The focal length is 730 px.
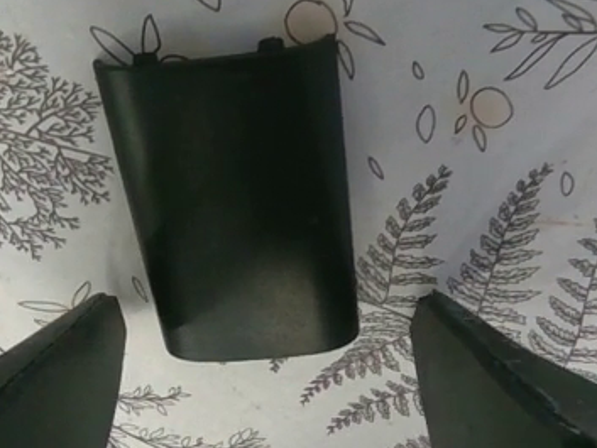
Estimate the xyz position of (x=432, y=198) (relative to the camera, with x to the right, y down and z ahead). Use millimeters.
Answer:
(24, -5, 136)

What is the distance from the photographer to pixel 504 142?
0.129 metres

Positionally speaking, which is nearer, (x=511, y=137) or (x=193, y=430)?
(x=511, y=137)

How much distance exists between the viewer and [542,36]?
0.117 meters

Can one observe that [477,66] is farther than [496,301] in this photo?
No

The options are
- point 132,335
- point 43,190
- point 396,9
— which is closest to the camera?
point 396,9

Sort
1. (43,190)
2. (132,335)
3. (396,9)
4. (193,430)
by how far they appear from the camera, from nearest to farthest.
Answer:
(396,9) < (43,190) < (132,335) < (193,430)

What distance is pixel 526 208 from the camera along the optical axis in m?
0.137

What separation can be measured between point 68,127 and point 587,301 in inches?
4.22

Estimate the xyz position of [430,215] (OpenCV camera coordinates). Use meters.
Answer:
(0.025, -0.002, 0.138)

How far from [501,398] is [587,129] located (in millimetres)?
57

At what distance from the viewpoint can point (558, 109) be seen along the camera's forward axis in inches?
4.91

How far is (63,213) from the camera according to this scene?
0.138 meters

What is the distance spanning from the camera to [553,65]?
12.0cm

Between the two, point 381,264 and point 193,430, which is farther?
point 193,430

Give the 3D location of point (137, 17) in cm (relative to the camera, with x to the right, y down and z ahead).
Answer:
(-2.6, -3.3, 11.5)

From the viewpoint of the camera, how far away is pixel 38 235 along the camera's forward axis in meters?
0.141

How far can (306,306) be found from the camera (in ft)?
0.447

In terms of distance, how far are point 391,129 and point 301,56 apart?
2.3 cm

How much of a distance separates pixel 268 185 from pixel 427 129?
0.096 feet

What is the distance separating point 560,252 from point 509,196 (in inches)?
0.70

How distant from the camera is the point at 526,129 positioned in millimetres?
127

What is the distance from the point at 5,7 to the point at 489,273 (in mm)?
101
